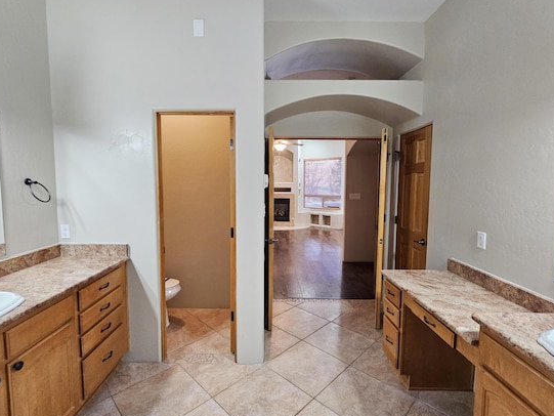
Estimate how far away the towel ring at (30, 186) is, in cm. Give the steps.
Opposite edges: (25, 178), (49, 202)
Real span: about 24.9 cm
Span in pixels = sqrt((49 - 25)^2 + (202 - 178)^2) = 34 px
Focal length: about 270 px
Distance = focal length * real span / span in pixels = 270 * 24.9 / 34 = 197.7 cm
